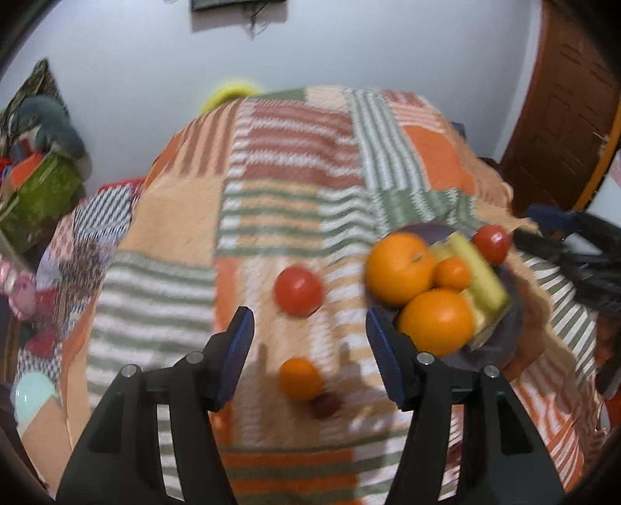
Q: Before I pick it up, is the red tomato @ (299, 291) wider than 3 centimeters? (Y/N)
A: Y
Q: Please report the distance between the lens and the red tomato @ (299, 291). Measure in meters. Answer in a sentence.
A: The red tomato @ (299, 291) has a depth from the camera of 0.203 meters.
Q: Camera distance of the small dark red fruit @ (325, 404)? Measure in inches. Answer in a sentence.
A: Looking through the camera, the small dark red fruit @ (325, 404) is about 6.2 inches away.
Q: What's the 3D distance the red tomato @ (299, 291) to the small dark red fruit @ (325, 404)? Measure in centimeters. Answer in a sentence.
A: Taking depth into account, the red tomato @ (299, 291) and the small dark red fruit @ (325, 404) are 9.8 centimeters apart.
